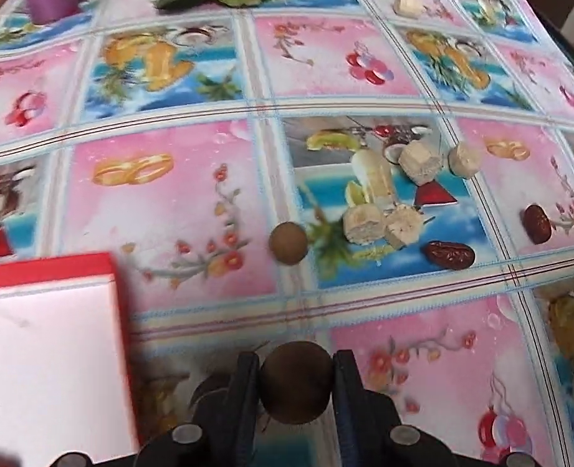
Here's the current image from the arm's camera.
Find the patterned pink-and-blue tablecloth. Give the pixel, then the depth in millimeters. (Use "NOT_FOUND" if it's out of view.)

(172, 181), 228 mm

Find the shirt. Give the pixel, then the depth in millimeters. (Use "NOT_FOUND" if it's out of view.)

NOT_FOUND

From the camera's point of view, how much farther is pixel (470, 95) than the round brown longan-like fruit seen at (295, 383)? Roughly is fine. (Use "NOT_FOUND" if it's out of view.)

207 mm

